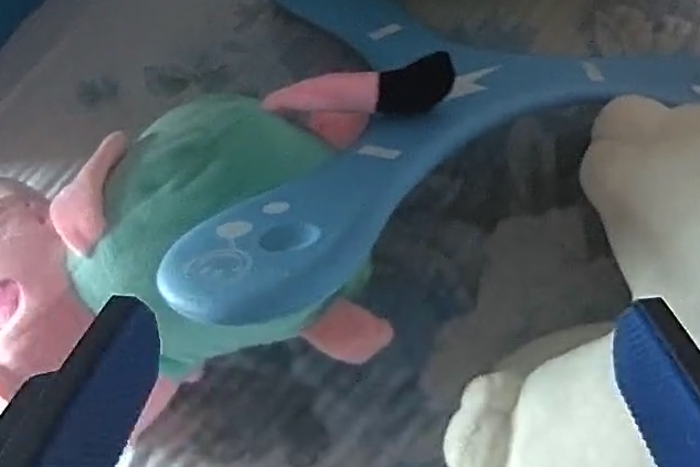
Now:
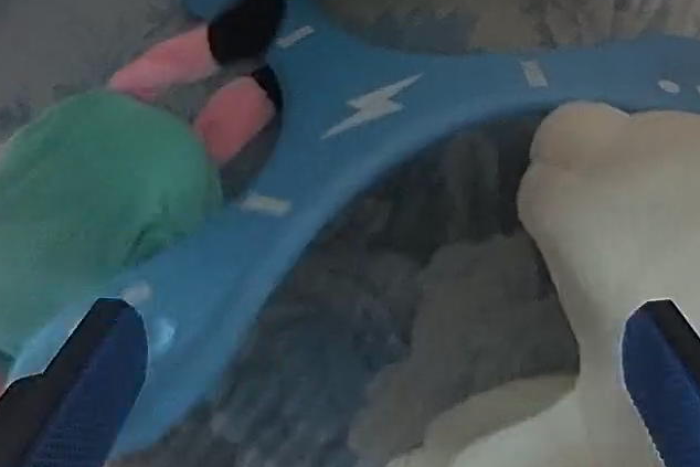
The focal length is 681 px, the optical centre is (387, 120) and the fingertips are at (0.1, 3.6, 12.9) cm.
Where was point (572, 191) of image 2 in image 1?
[629, 157]
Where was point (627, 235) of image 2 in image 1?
[676, 194]
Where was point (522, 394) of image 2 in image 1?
[578, 338]
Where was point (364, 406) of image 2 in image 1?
[435, 352]
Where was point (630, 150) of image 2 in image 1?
[672, 131]
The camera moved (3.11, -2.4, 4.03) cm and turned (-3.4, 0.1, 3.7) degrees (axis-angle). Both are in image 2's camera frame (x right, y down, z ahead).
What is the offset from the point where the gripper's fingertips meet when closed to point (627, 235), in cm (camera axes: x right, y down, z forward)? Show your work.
Match in image 1: (676, 194)
Lens distortion: significant, but it mostly cancels in the depth
With the camera's turn undone = (676, 194) rotated by (3.4, -0.1, -3.7) degrees = (676, 135)
Shift in y = 135 - 235 = -100 px
Pixels from centre = 135 - 120 = 15 px
Depth = (focal length × move down - pixels from centre × move ahead) / shift = (681 × (-2.4) - 15 × 4.03) / (-100) = (-1634.4 - 60.45) / (-100) = -1694.85 / (-100) = 16.9 cm
Right of the camera ≈ 6.3 cm
Down from the camera ≈ 3.0 cm
From the fingertips = (right, down, depth) - fingertips = (6.3, 3.0, 16.9) - (0.1, 3.6, 12.9) = (6.2, -0.6, 4.0) cm
If I closed now, would that point be between the fingertips? no
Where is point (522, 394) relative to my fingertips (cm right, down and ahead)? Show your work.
Match in image 1: (578, 338)
Lens distortion: significant, but it mostly cancels in the depth
With the camera's turn undone = (578, 338) rotated by (3.4, -0.1, -3.7) degrees = (586, 282)
Shift in y = 282 - 394 = -112 px
Pixels from centre = 282 - 120 = 162 px
Depth = (focal length × move down - pixels from centre × move ahead) / shift = (681 × (-2.4) - 162 × 4.03) / (-112) = (-1634.4 - 652.86) / (-112) = -2287.26 / (-112) = 20.4 cm
Right of the camera ≈ 4.4 cm
Down from the camera ≈ 8.8 cm
From the fingertips = (right, down, depth) - fingertips = (4.4, 8.8, 20.4) - (0.1, 3.6, 12.9) = (4.3, 5.2, 7.5) cm
If I closed now, would that point be between the fingertips? no
